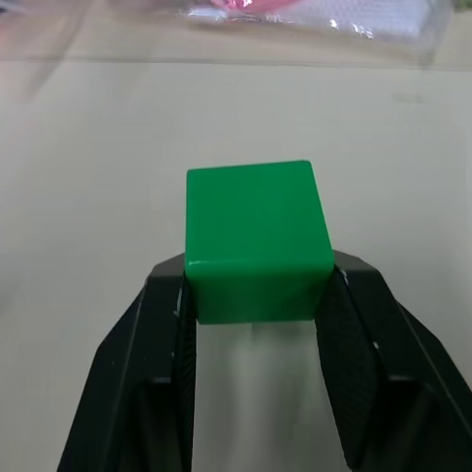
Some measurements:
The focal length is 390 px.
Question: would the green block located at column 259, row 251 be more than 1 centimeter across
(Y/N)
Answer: Y

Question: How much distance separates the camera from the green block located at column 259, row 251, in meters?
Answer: I'd estimate 0.077 meters.

